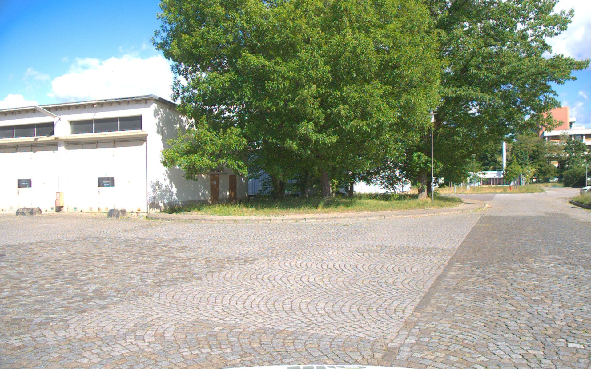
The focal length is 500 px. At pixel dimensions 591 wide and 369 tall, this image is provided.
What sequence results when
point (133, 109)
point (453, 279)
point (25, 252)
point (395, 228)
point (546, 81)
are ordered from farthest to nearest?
point (546, 81) → point (133, 109) → point (395, 228) → point (25, 252) → point (453, 279)

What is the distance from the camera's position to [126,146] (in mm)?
25779

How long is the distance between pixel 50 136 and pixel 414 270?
2527 centimetres

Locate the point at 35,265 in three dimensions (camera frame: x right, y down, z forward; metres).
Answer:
(-5.29, 1.60, 9.93)

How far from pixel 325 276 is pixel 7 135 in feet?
96.3

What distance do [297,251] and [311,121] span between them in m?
12.1

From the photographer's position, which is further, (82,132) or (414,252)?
(82,132)

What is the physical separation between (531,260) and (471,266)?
4.94 feet

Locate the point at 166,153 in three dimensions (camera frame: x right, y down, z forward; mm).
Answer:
(-6046, -1217, 22482)

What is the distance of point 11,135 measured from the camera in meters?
31.0

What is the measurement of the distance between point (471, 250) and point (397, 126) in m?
13.8

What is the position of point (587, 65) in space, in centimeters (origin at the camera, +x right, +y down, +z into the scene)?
(1672, -644, 2894)

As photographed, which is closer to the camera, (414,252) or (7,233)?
(414,252)

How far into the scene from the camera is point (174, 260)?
10184 mm

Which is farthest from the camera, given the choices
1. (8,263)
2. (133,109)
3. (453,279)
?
(133,109)

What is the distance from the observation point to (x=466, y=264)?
9.01 metres

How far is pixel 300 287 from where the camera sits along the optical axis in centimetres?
734

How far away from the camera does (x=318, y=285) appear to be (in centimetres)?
742

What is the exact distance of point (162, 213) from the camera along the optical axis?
2443cm

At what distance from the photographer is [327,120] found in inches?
866

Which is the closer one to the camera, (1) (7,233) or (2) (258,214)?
(1) (7,233)

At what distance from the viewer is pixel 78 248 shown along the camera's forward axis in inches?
487

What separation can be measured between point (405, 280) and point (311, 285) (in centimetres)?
150
